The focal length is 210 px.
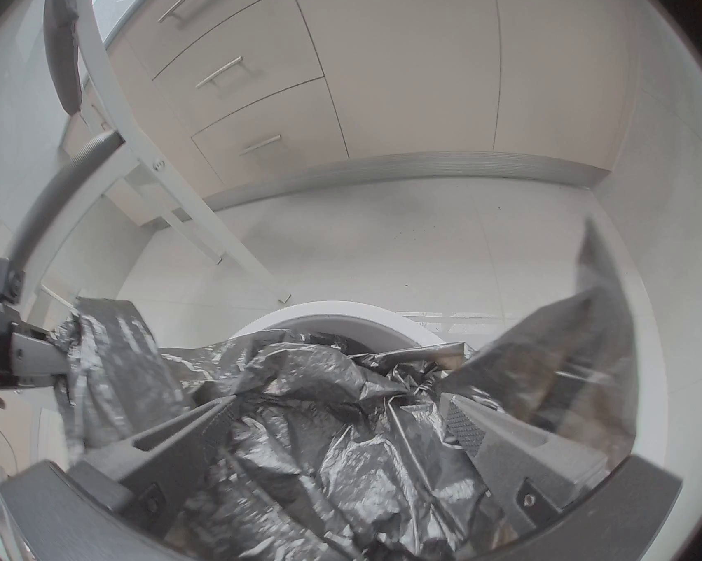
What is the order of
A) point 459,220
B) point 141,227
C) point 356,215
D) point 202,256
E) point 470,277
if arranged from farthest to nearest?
point 141,227 > point 202,256 > point 356,215 > point 459,220 > point 470,277

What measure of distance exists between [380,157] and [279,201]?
1.248 feet

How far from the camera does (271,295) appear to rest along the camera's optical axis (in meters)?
0.494

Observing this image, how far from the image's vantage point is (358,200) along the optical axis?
0.618m

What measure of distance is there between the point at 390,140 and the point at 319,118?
18.4 cm

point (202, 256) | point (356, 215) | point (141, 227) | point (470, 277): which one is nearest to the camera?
point (470, 277)

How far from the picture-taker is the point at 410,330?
0.437 feet

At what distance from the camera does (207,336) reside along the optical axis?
0.470m

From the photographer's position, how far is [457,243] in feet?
1.495

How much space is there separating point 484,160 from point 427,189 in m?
0.193

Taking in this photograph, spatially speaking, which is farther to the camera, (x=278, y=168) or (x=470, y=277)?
(x=278, y=168)

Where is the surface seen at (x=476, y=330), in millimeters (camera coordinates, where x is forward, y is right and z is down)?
(348, 225, 86)

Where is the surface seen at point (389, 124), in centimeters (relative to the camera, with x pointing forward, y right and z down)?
(44.9, 9.9, -37.7)

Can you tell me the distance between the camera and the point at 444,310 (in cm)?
38.1

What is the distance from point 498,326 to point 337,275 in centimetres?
34.3

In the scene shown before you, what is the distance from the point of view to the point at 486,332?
1.117 feet

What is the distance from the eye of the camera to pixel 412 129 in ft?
1.482

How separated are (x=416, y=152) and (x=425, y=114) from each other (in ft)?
0.355

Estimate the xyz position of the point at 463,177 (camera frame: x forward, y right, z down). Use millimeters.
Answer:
(581, 346, -314)

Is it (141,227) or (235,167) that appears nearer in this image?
(235,167)

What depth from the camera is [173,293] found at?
609 millimetres

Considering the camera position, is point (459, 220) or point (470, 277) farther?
point (459, 220)

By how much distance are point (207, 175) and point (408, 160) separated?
66.6cm
